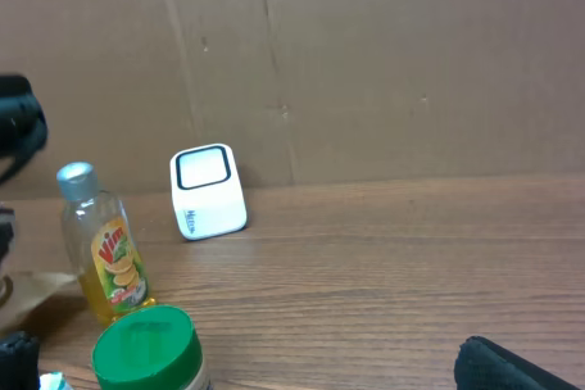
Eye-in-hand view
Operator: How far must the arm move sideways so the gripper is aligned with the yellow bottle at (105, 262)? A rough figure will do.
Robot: left 14 centimetres
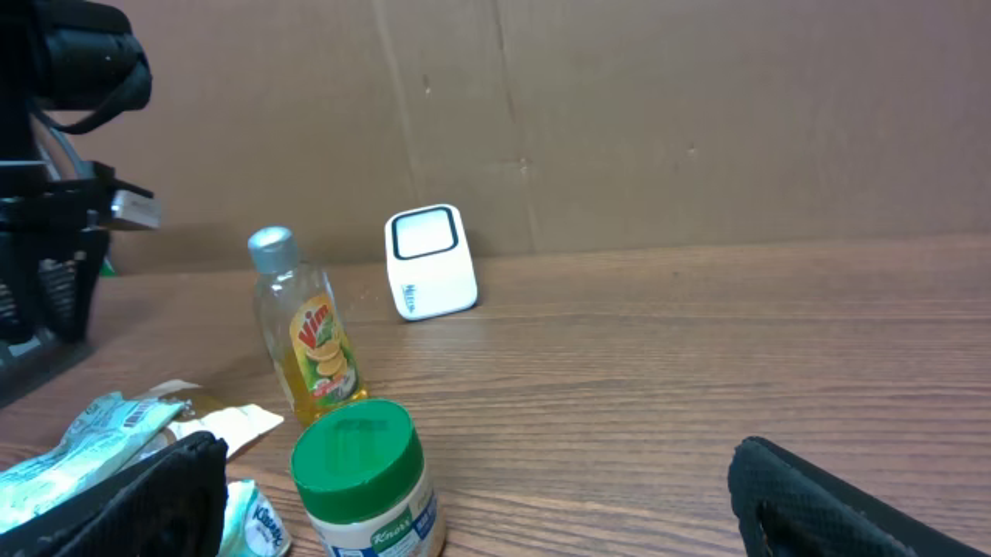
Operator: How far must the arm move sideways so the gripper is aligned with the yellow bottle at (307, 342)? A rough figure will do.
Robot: left 14 centimetres
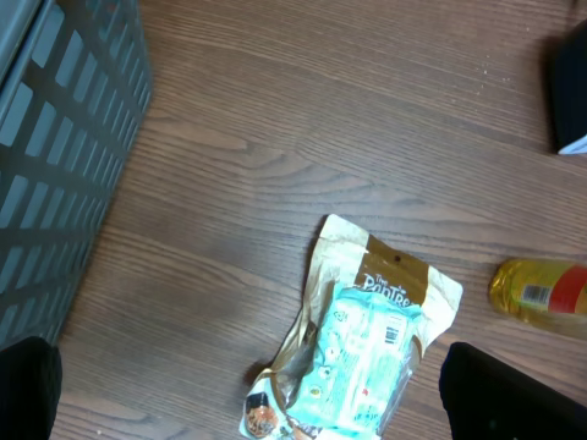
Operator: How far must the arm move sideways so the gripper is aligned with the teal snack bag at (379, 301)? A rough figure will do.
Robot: right 12 centimetres
